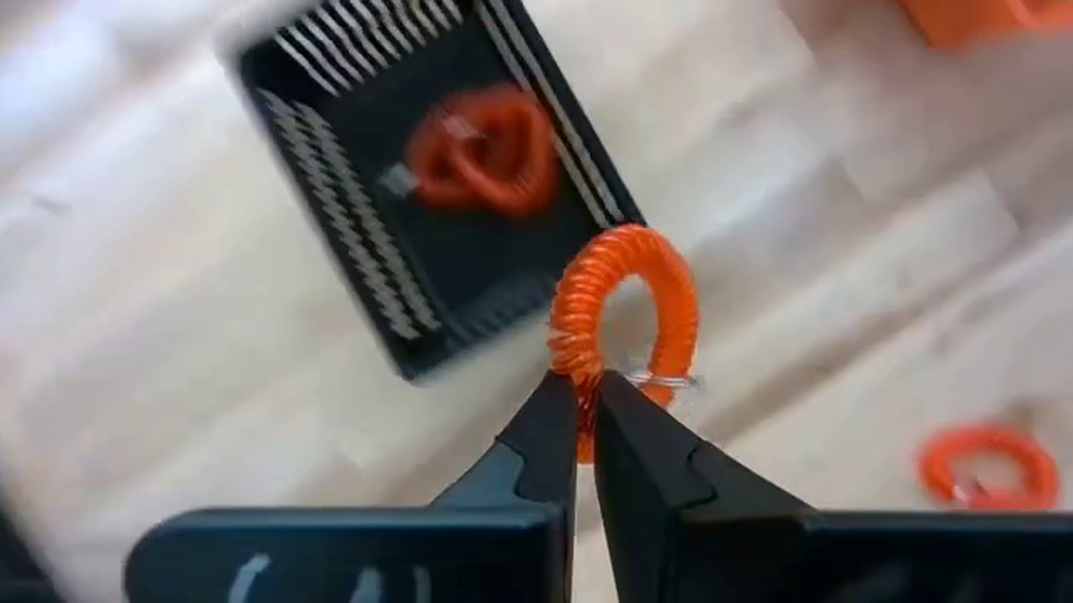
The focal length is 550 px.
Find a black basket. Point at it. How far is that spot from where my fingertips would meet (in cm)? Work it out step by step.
Where the fingertips would meet: at (590, 401), depth ≈ 11.0 cm
Black basket: at (403, 200), depth ≈ 26.5 cm
Forward = object depth − fingertip depth = 26.5 − 11.0 = 15.5 cm
Right of the fingertips ≈ -7.7 cm
Down from the fingertips ≈ -7.1 cm
Straight-line distance = √(forward² + right² + down²) = √(15.5² + (-7.7)² + (-7.1)²) = 18.7 cm
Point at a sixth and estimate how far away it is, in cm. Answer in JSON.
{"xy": [624, 310], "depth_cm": 26.4}
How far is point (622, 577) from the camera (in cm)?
8.2
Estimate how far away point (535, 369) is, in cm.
26.8
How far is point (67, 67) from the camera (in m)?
0.276
